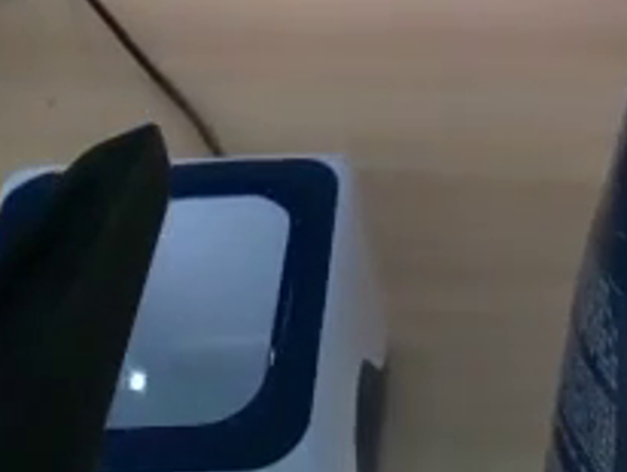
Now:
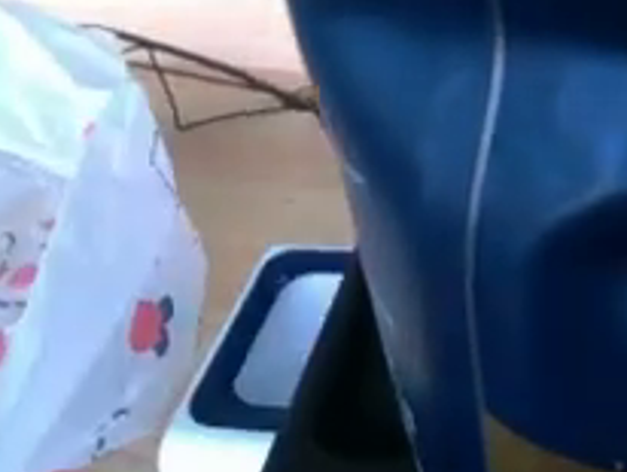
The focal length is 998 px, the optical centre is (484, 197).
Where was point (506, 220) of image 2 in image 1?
moved
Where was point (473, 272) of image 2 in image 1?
on the gripper
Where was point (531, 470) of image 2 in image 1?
moved
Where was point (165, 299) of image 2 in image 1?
out of view
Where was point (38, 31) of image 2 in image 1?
out of view
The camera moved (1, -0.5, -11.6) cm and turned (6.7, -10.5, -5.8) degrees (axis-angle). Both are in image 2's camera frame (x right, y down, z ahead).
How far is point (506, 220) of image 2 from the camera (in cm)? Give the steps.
Match in image 1: it moved, so can't triangulate
Depth by eye: about 5.0 cm
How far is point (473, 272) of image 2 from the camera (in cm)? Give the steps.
Match in image 1: it moves with the camera, so can't triangulate
Depth by eye: about 5.3 cm
